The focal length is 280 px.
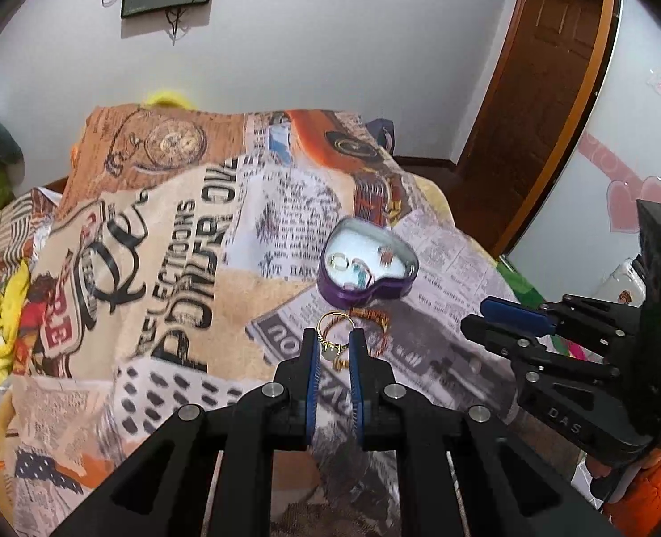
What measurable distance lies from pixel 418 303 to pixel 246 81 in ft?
4.29

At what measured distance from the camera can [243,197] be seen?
0.30 metres

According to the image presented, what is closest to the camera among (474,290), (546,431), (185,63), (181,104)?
(546,431)

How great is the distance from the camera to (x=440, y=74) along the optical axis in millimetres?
1373

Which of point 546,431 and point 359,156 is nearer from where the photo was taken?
point 546,431

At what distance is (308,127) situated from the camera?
64.4 centimetres

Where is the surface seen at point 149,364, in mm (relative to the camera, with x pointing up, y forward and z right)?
(-61, 140, -116)

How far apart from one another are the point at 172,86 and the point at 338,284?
1.30 meters

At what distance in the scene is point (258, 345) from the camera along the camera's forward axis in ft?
0.69

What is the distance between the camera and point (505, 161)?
61.61 inches

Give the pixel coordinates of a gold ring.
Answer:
(332, 334)

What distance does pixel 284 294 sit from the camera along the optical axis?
0.854 feet

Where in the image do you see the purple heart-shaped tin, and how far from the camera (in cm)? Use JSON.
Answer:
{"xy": [365, 294], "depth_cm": 25.0}

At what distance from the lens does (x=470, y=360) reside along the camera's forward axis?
21.9cm

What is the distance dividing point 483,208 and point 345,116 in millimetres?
1489

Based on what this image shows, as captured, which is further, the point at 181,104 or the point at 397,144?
the point at 397,144

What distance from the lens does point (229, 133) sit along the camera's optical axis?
58.7 centimetres

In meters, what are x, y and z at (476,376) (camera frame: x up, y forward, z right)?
(-0.096, 0.206, 0.129)

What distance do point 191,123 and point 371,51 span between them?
1222 mm

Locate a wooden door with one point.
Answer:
(545,93)
